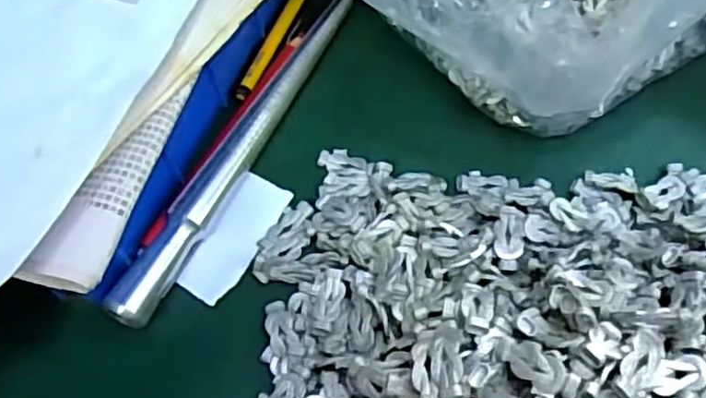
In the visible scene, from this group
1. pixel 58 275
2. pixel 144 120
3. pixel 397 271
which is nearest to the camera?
pixel 58 275

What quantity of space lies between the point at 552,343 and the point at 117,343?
21.4 centimetres

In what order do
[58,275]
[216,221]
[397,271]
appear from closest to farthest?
[58,275] < [397,271] < [216,221]

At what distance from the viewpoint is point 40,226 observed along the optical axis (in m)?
0.254

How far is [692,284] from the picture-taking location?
0.295 meters

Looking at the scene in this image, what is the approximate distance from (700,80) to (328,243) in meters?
0.260

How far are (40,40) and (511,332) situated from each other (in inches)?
9.49

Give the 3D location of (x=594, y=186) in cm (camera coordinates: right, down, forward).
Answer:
(13.4, -0.7, 37.7)

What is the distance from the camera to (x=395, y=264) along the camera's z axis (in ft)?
1.091

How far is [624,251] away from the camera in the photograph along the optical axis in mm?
335

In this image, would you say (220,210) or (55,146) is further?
(220,210)

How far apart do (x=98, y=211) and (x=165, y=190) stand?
0.102 metres

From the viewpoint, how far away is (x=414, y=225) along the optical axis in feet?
1.153

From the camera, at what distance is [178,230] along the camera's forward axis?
0.354 metres

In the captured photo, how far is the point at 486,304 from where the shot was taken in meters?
0.286

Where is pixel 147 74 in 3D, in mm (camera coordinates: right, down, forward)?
(-89, -54, 291)

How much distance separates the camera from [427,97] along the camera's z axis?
42.3cm

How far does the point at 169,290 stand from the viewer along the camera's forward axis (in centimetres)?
35.5

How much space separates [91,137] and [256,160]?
0.127 metres

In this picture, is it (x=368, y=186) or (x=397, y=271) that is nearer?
(x=397, y=271)

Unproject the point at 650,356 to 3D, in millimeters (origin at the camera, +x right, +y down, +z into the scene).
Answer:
(117, 62, 266)

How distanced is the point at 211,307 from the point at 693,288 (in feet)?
0.758

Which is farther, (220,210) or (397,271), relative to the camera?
(220,210)
